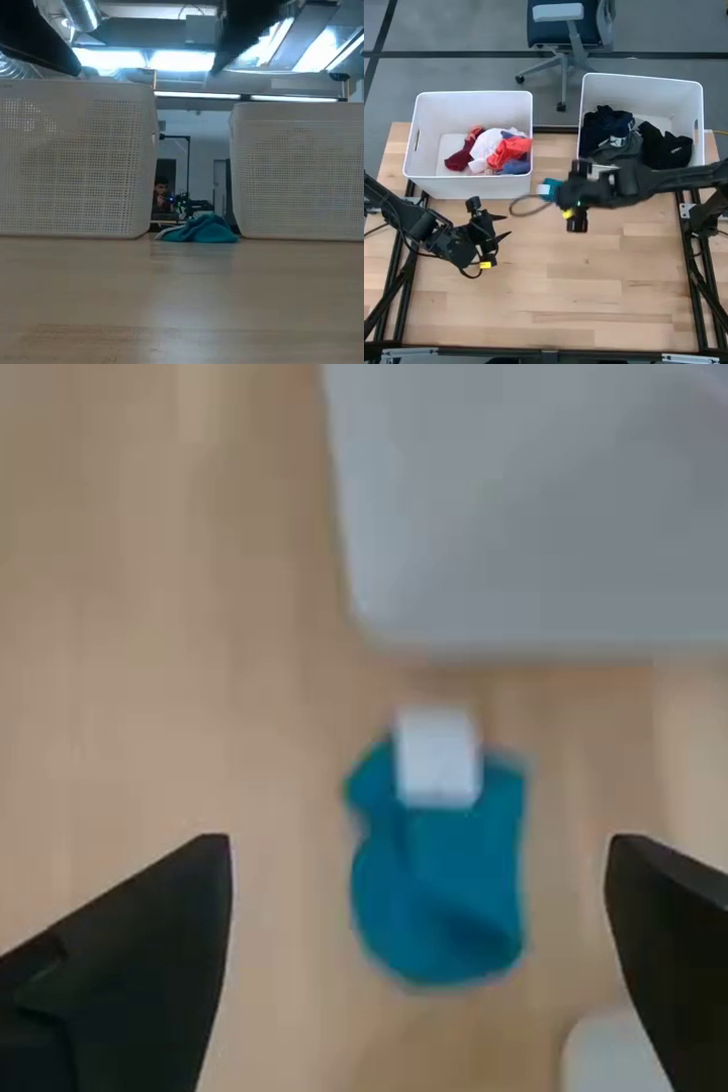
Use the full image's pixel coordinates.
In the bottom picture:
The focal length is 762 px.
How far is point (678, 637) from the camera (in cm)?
29.7
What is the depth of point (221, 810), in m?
0.321
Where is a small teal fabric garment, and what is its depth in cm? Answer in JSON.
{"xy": [437, 863], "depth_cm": 31.3}
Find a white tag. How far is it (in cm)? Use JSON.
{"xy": [437, 761], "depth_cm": 34.4}
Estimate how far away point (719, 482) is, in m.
0.182
